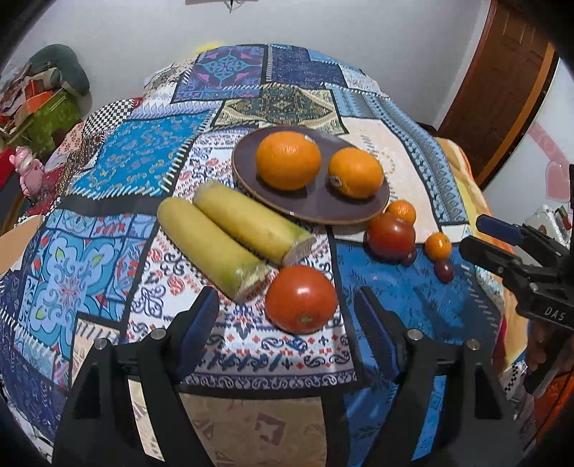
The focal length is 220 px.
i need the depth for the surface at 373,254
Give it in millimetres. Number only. 208
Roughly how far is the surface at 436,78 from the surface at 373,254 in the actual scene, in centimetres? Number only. 215.2
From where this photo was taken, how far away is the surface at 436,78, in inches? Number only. 50.3
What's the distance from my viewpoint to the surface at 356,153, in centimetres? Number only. 22.8
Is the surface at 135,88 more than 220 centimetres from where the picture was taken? no
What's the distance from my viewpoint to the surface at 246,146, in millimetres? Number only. 260
